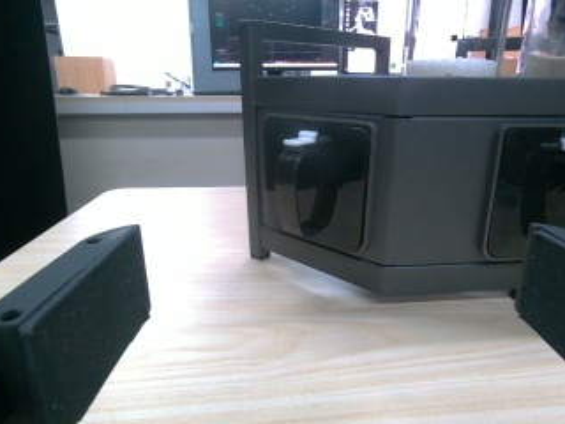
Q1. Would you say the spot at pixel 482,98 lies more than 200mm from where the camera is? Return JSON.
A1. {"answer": true}

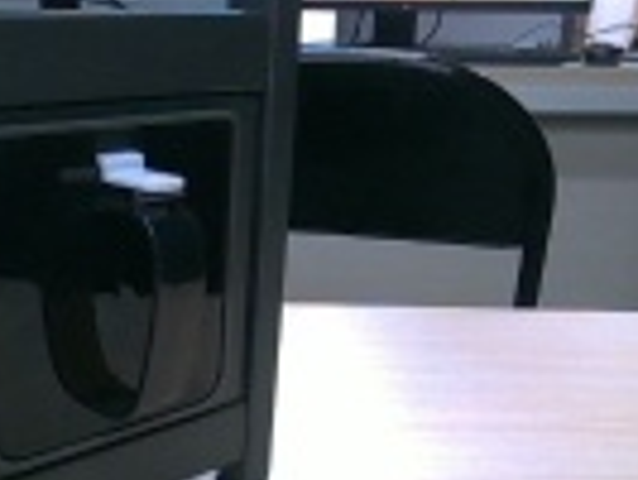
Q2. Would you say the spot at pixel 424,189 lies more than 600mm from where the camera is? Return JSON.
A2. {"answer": true}

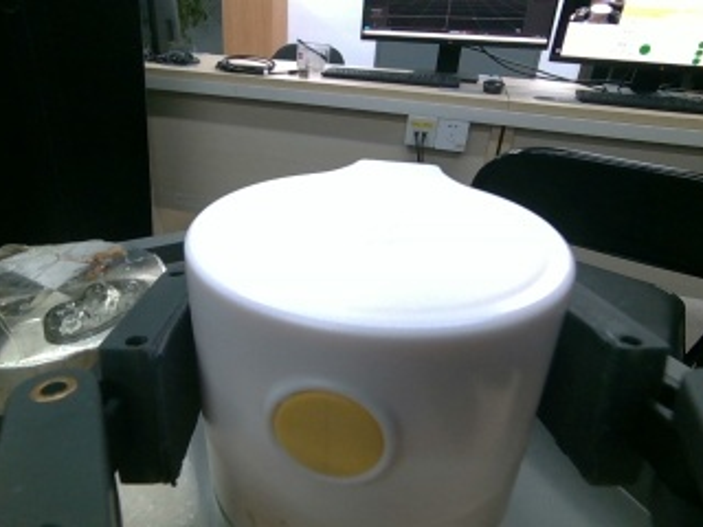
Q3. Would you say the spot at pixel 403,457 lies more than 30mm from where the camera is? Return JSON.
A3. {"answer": true}

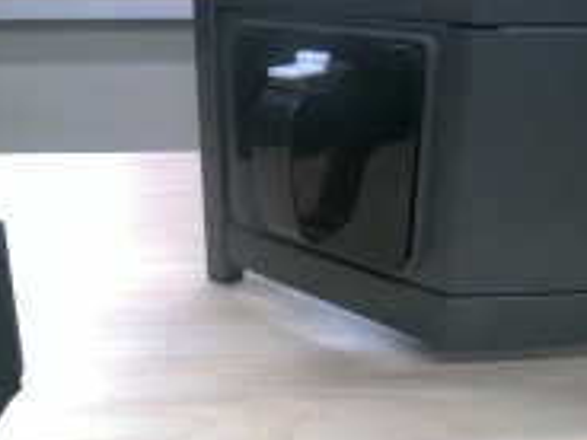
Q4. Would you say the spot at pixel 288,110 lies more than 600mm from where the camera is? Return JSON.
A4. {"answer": false}

